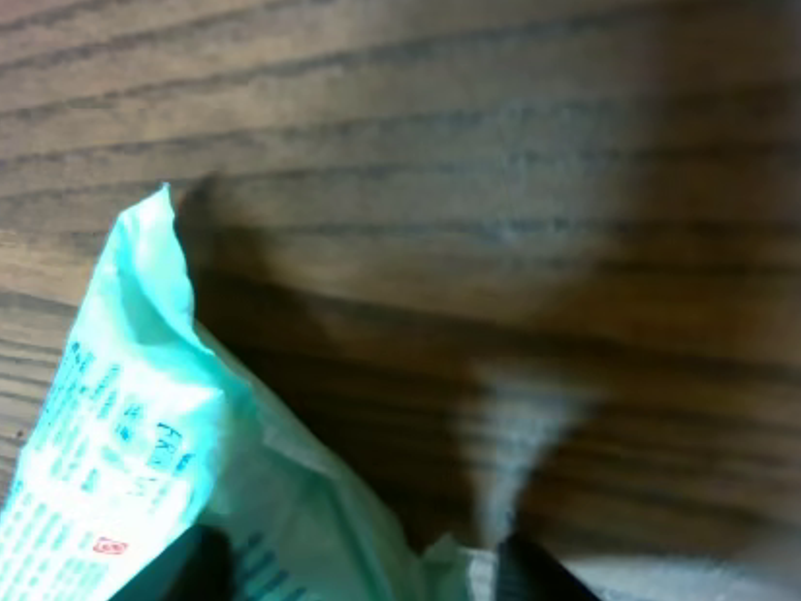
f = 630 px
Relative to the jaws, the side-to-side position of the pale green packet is 1 inch left.
